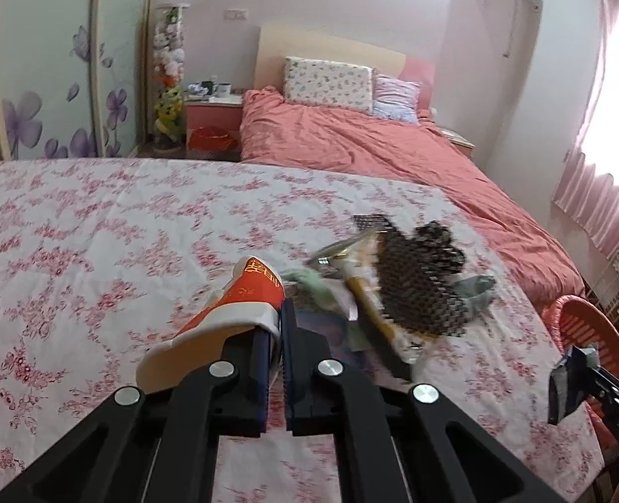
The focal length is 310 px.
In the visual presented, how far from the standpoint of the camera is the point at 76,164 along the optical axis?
0.400m

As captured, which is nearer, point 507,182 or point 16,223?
point 16,223

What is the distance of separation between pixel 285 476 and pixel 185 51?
257.1 centimetres

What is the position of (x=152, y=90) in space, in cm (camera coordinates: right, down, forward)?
(-121.5, -126.7, 192.7)

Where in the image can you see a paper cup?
[228,311]

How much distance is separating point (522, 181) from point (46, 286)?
3.456 meters

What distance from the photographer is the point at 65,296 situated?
216mm

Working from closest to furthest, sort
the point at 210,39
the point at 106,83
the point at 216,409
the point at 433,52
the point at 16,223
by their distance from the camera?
1. the point at 216,409
2. the point at 16,223
3. the point at 106,83
4. the point at 210,39
5. the point at 433,52

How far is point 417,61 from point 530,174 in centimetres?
157.1

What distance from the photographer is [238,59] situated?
6.554ft

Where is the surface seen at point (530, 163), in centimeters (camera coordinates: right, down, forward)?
(226.6, -82.7, 239.7)

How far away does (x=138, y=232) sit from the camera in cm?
30.8

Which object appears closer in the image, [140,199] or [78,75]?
[140,199]

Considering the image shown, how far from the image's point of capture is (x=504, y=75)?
2.331 meters

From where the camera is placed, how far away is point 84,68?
1.042m

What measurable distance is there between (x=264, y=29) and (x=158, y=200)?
2.163 m

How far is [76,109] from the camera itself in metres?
1.086

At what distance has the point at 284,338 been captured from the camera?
0.296 feet
